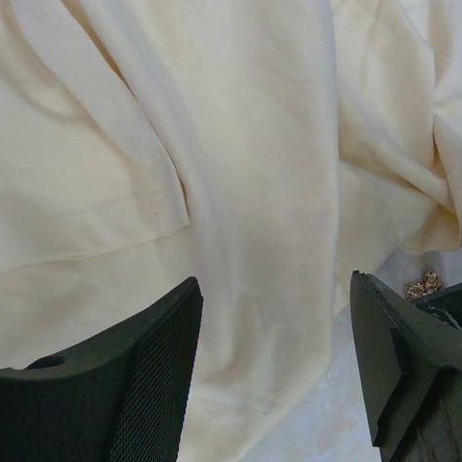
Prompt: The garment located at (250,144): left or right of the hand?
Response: Left, no doubt.

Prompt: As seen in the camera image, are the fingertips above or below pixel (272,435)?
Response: The fingertips appear above pixel (272,435) in the camera image.

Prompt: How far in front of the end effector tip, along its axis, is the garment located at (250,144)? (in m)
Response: Approximately 0.104 meters.

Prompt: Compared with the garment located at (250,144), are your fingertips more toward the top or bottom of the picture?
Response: The fingertips are closer to the bottom edge than the garment located at (250,144).

